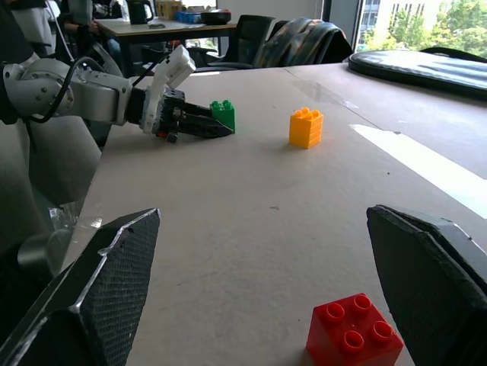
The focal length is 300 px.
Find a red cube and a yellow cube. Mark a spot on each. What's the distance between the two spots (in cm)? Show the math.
Red cube: at (348, 335), depth: about 13.6 cm
Yellow cube: at (307, 122), depth: about 36.3 cm
Offset across the image: about 14.7 cm
Depth offset = 36.3 - 13.6 = 22.7 cm
Distance = sqrt(offset across the image^2 + depth offset^2) = sqrt(14.7^2 + 22.7^2) = 27.0 cm
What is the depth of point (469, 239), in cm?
6.9
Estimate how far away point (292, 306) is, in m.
0.192
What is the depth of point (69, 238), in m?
0.265
